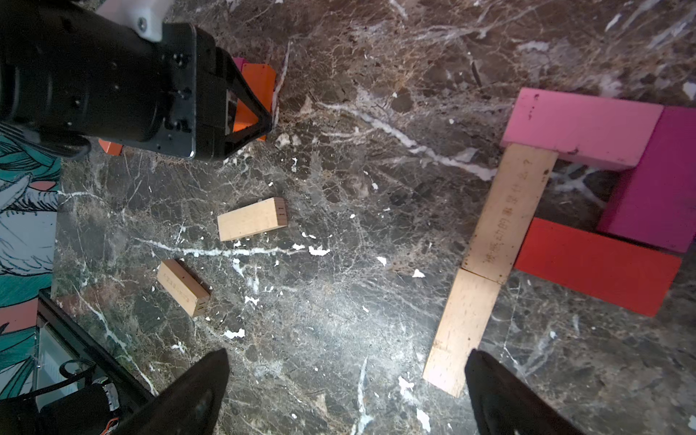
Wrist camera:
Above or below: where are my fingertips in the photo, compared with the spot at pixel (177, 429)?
Above
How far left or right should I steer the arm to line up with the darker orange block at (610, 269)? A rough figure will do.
Right by 13 cm
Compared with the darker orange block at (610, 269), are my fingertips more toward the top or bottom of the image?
Bottom
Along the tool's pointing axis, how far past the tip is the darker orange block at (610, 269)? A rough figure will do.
4 cm
